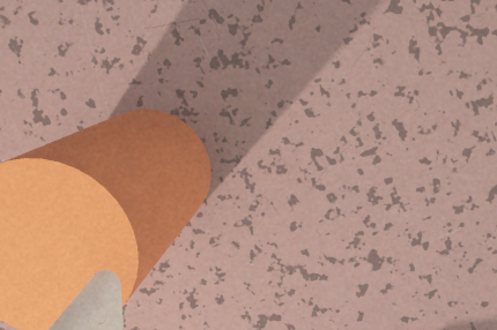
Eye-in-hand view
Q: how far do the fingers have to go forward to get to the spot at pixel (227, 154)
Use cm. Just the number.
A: 9
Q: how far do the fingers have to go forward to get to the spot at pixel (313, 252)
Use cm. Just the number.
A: 9
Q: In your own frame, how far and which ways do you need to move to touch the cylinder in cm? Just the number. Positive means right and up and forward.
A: [-6, 2, 1]
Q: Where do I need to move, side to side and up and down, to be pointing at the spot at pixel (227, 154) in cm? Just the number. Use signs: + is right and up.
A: [-4, 2]
